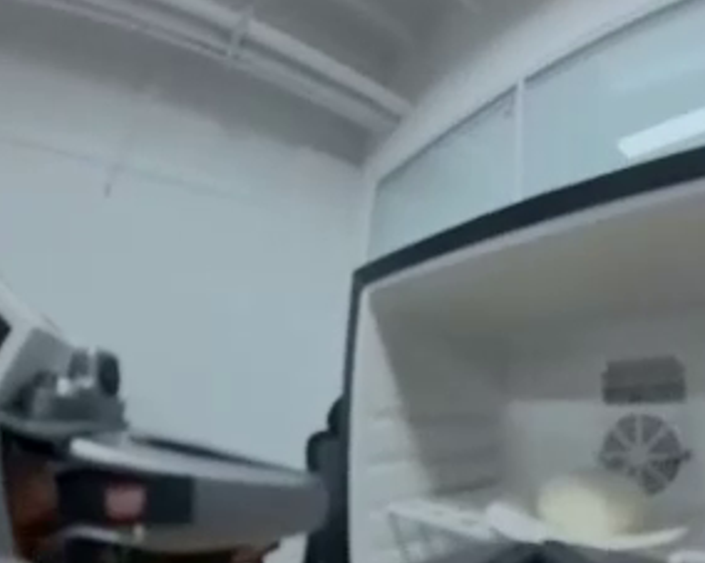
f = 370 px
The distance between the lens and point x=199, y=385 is 70.6 inches.
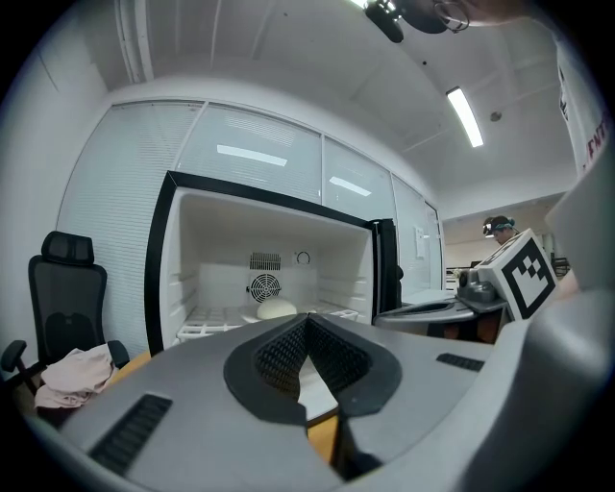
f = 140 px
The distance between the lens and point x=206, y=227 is 10.0 inches.
